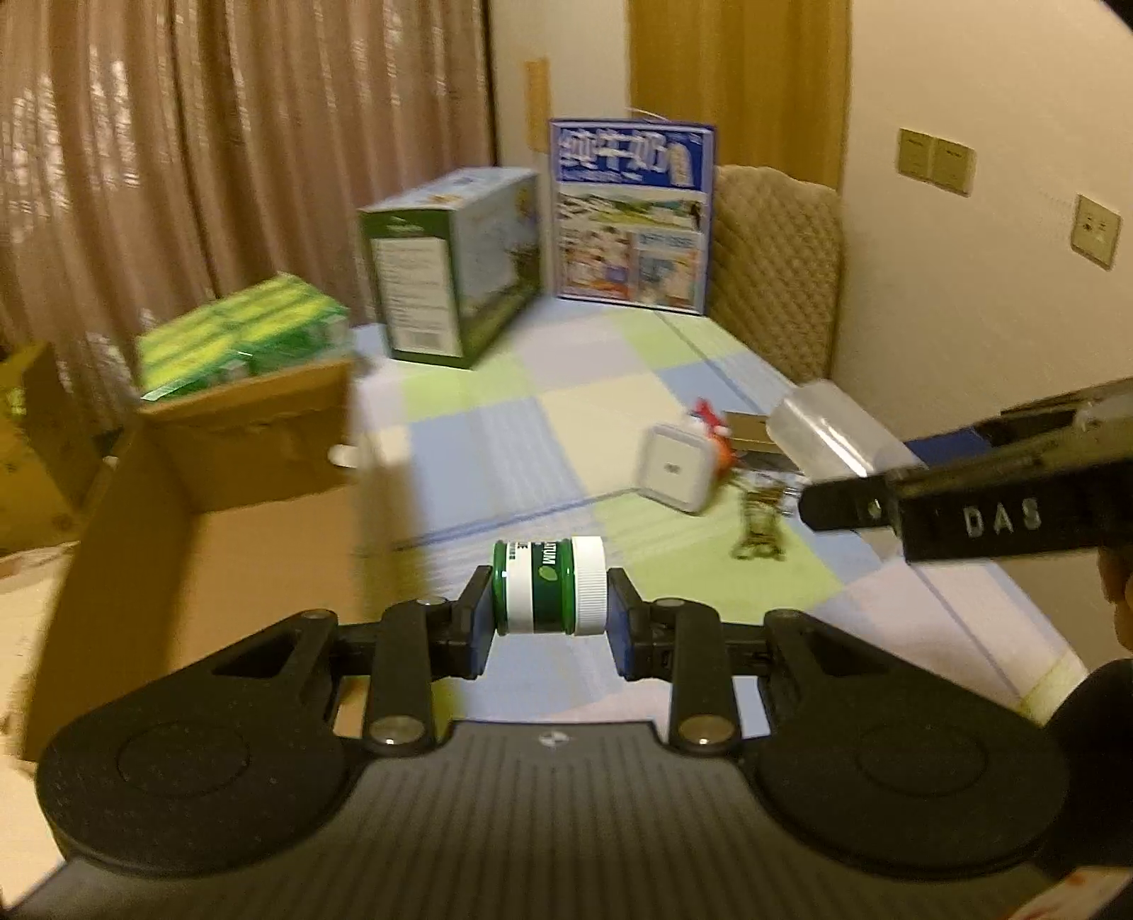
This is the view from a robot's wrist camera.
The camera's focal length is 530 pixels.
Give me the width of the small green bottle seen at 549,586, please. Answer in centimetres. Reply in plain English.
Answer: The small green bottle seen at 549,586: about 3.0cm.
